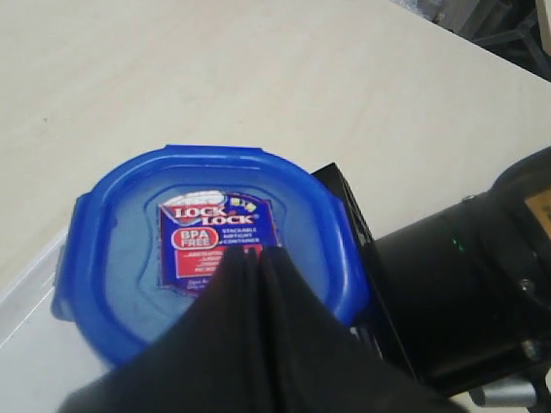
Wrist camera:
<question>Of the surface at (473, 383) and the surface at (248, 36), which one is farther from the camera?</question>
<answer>surface at (248, 36)</answer>
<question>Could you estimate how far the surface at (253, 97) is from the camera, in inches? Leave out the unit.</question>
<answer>17.0</answer>
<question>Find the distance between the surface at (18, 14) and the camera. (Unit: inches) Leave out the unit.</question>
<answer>15.9</answer>
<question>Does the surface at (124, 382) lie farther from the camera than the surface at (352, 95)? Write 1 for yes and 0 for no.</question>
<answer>0</answer>
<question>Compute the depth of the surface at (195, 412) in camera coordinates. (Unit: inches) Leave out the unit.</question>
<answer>2.1</answer>
